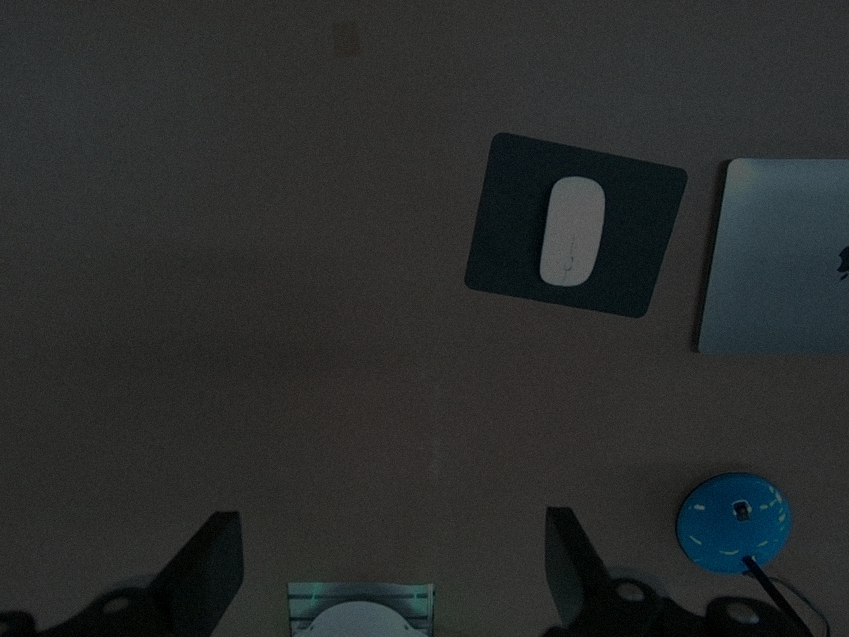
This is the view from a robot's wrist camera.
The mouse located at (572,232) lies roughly 17 inches from the fingertips.
